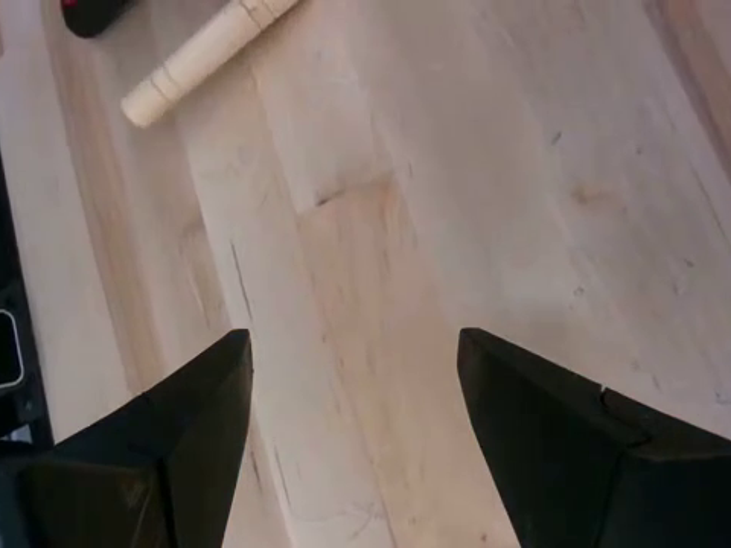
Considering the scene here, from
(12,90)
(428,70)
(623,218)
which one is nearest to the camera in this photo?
(623,218)

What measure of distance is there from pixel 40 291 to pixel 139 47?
0.144 metres

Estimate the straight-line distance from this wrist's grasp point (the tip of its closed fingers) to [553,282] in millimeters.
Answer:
77

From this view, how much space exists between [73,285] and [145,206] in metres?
0.066

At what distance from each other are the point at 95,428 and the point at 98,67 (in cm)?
24.8

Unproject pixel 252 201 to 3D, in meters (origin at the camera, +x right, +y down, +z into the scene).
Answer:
(-0.048, -0.030, 0.205)

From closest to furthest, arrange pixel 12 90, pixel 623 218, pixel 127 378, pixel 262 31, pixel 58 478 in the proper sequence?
1. pixel 58 478
2. pixel 623 218
3. pixel 262 31
4. pixel 127 378
5. pixel 12 90

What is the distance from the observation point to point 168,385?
0.245ft

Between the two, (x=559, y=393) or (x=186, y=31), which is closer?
(x=559, y=393)

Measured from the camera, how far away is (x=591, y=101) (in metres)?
0.155

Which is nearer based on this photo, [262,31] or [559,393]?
[559,393]

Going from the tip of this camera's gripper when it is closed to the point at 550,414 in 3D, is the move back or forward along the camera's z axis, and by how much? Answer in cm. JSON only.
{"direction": "back", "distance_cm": 3.5}

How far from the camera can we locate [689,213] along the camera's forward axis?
0.145 metres

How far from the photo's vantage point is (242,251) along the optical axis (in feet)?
0.676

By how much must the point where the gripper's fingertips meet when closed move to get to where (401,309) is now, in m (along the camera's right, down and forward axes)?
(0.012, -0.005, 0.068)

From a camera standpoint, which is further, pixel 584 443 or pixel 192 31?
pixel 192 31

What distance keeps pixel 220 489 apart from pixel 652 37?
0.164m

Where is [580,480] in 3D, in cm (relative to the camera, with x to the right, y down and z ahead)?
(2.8, 2.7, 6.9)

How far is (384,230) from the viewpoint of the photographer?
0.594ft

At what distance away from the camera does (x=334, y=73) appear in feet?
0.625

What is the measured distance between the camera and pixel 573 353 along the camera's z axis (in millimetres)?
156

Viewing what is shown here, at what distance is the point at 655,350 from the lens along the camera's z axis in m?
0.148

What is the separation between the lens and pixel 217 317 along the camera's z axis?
21.1 centimetres

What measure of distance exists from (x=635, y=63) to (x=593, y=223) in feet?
0.156

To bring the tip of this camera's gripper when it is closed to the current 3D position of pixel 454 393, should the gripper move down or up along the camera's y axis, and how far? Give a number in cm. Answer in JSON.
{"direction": "down", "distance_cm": 2.2}

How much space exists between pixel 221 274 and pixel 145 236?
0.167 feet

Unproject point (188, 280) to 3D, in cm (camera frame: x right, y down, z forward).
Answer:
(-8.1, 0.3, 21.8)
